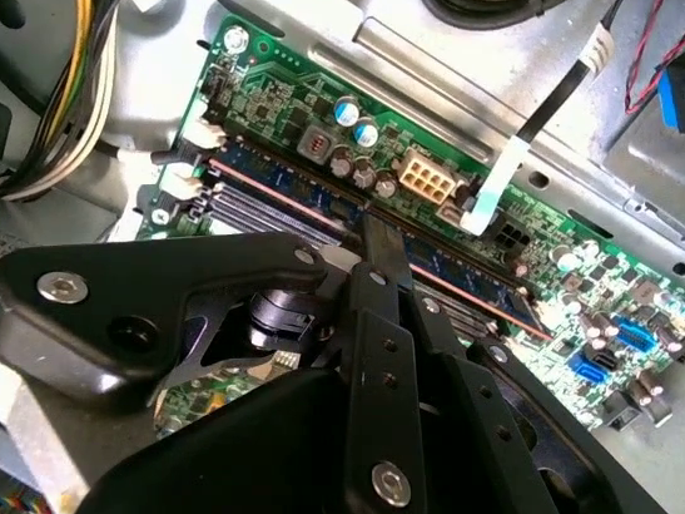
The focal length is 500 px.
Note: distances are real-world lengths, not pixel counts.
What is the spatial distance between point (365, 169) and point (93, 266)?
11.2cm

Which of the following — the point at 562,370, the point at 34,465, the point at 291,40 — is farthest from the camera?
the point at 562,370

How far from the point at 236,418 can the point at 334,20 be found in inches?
5.51

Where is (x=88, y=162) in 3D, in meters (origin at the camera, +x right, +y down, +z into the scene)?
(-0.099, -0.037, 0.193)

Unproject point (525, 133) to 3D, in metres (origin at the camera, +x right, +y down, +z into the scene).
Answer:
(0.063, -0.043, 0.170)

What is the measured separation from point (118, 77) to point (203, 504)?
6.56 inches

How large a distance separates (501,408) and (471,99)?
134 mm

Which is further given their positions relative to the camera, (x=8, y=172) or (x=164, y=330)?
(x=8, y=172)

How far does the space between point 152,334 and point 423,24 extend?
0.152m

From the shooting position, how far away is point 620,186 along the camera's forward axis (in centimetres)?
20.6

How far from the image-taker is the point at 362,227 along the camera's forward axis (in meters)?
0.150

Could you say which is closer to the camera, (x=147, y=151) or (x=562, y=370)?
(x=147, y=151)

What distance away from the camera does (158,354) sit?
6.9 cm

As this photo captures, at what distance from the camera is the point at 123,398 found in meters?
0.065

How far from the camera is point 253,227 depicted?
0.189 meters

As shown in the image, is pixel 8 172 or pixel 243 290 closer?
pixel 243 290

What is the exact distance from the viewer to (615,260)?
0.677ft

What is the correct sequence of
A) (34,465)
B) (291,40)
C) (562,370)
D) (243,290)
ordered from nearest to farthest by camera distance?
(34,465) < (243,290) < (291,40) < (562,370)

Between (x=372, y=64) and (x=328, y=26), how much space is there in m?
0.021

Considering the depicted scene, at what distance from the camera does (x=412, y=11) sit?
0.174m

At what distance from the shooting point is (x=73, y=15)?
0.169 meters

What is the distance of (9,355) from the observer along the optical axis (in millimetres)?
65

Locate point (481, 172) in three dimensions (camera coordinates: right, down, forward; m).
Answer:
(0.053, -0.032, 0.188)
